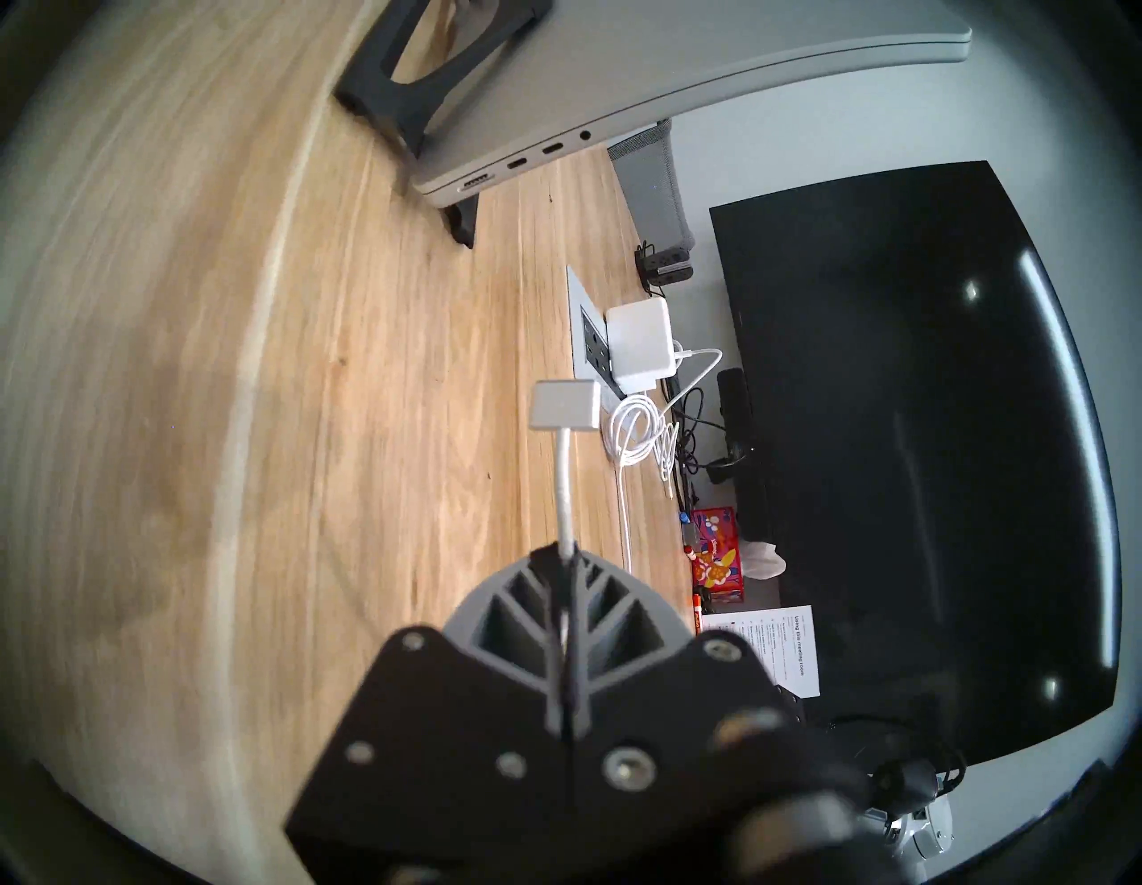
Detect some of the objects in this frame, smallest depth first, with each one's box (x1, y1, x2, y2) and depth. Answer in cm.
silver laptop: [413, 0, 972, 207]; 14.7 cm
white power adapter: [605, 297, 679, 394]; 49.6 cm
gray fabric speaker: [608, 120, 695, 252]; 95.3 cm
white paper sheet: [701, 606, 820, 698]; 97.2 cm
red snack box: [691, 508, 744, 602]; 106.5 cm

